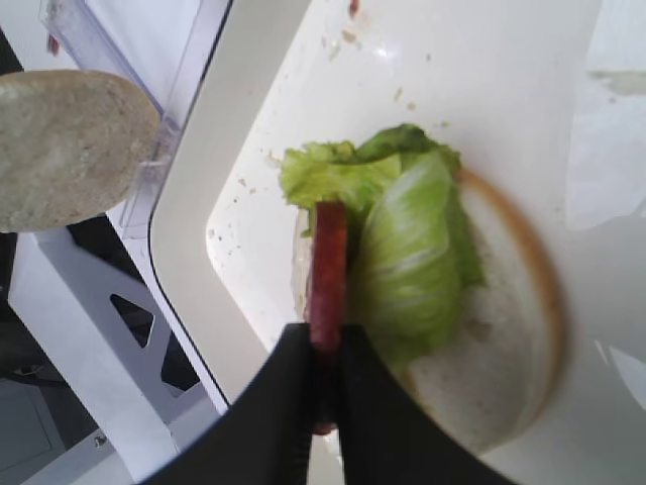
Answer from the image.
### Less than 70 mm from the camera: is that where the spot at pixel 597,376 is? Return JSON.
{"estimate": false}

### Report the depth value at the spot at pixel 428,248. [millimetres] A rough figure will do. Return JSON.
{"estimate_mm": 119}

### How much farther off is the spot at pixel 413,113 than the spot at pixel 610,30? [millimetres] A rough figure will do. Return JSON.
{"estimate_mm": 37}

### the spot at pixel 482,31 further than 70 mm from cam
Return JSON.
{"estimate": true}

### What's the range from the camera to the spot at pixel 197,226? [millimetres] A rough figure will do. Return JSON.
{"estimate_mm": 232}

